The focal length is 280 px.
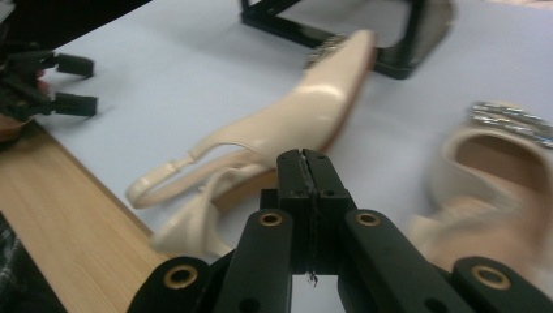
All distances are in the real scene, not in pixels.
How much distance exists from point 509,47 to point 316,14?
247 millimetres

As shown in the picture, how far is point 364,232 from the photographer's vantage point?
0.066 m

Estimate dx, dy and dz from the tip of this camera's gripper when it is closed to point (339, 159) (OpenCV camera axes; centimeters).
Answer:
(4.8, -0.3, 14.1)

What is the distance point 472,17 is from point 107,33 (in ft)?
1.768

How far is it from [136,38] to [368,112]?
1.214 feet

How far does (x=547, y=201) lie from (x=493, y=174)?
0.034 metres

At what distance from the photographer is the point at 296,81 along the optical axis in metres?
0.330

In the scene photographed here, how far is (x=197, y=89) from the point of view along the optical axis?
34.0cm

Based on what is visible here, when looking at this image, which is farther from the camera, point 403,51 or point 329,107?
point 403,51

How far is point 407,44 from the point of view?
285 mm

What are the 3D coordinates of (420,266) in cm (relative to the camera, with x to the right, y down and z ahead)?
(2.8, 2.2, 5.5)

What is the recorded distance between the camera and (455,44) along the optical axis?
340 mm

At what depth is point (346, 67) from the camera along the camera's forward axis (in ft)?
0.652

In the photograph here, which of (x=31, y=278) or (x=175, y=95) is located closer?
(x=31, y=278)

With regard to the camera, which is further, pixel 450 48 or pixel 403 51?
pixel 450 48

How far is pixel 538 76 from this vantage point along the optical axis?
0.291 m

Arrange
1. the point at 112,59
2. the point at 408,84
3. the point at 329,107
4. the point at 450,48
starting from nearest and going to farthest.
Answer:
the point at 329,107 < the point at 408,84 < the point at 450,48 < the point at 112,59

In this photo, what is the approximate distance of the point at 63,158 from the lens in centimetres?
29.4

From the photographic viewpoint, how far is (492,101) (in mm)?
277

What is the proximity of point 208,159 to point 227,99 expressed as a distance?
0.087 m

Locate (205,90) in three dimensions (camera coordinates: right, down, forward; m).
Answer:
(-0.084, -0.078, 0.338)

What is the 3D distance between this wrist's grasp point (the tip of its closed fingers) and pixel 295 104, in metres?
0.087

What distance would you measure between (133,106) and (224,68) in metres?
0.119

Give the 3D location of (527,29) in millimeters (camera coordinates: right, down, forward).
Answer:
(305, -154, 343)

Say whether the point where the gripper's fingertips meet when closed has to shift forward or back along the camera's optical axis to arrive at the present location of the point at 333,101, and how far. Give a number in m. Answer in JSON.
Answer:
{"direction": "forward", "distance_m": 0.076}

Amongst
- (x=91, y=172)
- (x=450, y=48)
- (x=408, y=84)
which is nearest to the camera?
(x=91, y=172)

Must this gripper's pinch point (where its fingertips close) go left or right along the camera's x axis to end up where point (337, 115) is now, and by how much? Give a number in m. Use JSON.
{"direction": "right", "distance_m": 0.032}
